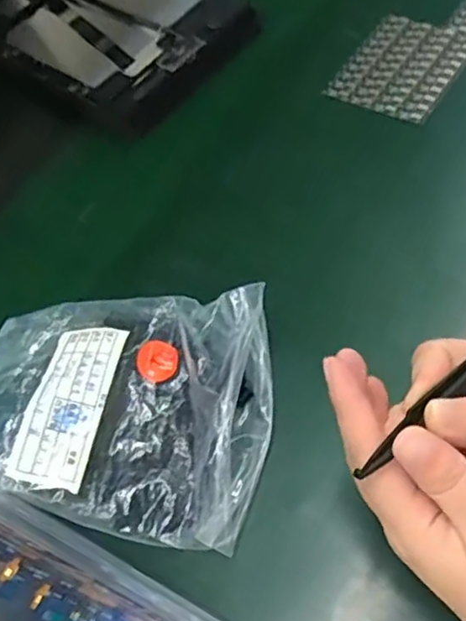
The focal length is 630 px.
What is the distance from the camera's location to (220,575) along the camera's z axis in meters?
0.293

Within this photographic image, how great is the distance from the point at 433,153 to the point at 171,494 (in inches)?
10.99

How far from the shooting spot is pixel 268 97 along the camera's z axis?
48.3 cm

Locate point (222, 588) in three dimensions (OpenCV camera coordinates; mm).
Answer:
(-5, 134, 289)

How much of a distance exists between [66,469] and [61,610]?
0.070 m

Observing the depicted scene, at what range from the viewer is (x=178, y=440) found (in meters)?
0.335

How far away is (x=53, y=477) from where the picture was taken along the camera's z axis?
317mm

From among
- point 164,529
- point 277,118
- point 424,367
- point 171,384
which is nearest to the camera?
point 424,367

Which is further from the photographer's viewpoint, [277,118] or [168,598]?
[277,118]

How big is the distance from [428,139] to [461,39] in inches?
4.09

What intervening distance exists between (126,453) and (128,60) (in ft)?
1.062

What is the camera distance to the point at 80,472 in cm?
32.2

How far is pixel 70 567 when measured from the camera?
0.293 meters

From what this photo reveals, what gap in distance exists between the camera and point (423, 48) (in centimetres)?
47.6

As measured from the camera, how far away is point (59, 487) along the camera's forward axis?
1.035 feet

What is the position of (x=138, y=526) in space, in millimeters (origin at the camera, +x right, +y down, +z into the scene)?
(-48, 110, 314)

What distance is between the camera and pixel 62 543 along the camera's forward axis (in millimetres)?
303

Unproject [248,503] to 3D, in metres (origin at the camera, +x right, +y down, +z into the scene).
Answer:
(0.008, 0.099, 0.313)

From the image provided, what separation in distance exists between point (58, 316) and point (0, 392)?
6.4 centimetres

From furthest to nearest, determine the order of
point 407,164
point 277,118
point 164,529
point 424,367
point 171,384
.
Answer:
point 277,118
point 407,164
point 171,384
point 164,529
point 424,367

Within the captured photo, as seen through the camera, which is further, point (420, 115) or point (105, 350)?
point (420, 115)

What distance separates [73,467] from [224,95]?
29.5cm
